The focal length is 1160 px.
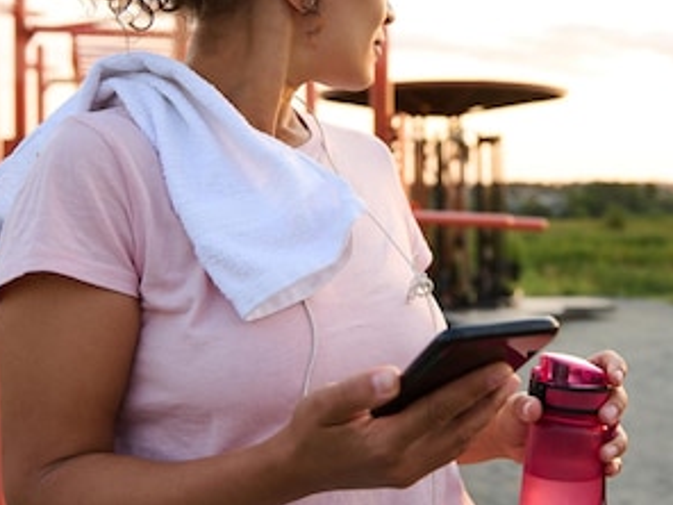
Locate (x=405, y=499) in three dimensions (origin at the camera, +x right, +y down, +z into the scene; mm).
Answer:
(60, 212, 998)

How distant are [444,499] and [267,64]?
43 centimetres

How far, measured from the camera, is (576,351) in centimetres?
788

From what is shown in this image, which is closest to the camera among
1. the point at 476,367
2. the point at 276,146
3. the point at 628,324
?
the point at 476,367

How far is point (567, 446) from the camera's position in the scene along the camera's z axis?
1095 millimetres

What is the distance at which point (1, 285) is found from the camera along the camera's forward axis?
0.87 m

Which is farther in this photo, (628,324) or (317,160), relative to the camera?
(628,324)

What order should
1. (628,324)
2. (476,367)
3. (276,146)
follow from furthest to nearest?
(628,324), (276,146), (476,367)

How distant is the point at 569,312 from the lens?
10230 mm

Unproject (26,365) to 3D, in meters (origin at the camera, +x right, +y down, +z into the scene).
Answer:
(-0.22, 0.08, 0.86)

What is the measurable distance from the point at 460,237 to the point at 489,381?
10002 mm

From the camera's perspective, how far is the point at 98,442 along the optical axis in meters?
0.89

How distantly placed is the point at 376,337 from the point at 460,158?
932 cm

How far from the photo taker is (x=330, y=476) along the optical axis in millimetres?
812

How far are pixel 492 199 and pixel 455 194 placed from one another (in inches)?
21.3

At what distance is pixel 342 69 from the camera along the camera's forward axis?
3.58ft

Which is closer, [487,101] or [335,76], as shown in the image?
[335,76]

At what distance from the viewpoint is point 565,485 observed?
1.11 metres

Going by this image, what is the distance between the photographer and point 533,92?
9.74 metres

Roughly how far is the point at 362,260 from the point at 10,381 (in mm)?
301

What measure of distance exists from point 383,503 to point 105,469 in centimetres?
24

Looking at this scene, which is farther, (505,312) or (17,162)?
(505,312)

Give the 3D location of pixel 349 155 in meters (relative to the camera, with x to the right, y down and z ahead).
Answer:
(0.01, -0.10, 1.16)
